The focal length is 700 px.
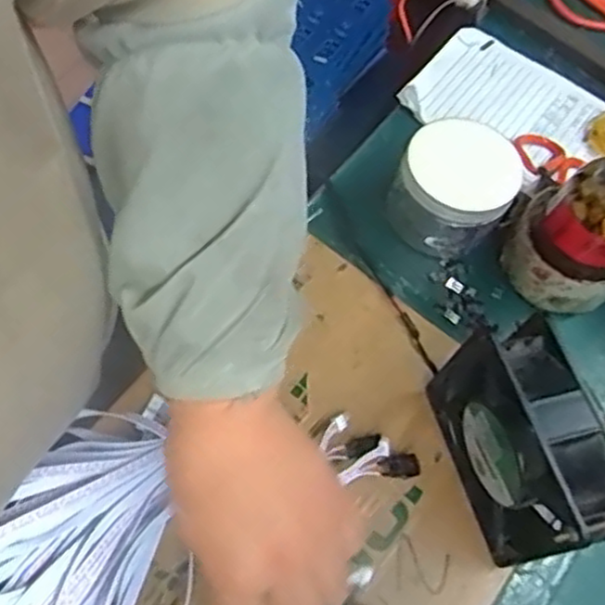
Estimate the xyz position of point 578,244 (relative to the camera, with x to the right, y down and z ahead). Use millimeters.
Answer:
(178, -39, 482)

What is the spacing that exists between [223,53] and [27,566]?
30.3 cm

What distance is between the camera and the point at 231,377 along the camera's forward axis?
1.132ft

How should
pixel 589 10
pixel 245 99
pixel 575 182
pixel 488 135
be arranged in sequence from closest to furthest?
1. pixel 245 99
2. pixel 575 182
3. pixel 488 135
4. pixel 589 10

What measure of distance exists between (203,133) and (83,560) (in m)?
0.251

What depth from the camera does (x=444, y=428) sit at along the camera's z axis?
1.633 feet

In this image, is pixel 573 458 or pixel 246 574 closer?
pixel 246 574

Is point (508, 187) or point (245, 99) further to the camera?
point (508, 187)

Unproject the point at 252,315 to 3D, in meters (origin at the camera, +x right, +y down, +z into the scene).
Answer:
(-0.025, 0.006, 0.346)

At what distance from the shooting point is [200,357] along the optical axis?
33.5cm

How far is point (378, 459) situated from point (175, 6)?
1.005 feet

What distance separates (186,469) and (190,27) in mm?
207

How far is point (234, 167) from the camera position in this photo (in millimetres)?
316

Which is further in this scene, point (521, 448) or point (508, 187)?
point (508, 187)

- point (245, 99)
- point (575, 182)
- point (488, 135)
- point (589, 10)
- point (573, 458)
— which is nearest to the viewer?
point (245, 99)

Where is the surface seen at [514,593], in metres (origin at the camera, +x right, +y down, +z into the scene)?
(0.127, 0.177, 0.468)

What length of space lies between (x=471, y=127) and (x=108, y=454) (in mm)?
347

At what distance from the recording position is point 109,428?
1.523 feet

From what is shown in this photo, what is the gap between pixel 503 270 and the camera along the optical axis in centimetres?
56.4

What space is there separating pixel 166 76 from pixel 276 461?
0.620 ft

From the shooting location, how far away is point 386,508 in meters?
0.472

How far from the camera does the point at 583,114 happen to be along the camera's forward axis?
62.8 centimetres

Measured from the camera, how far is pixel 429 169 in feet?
1.851
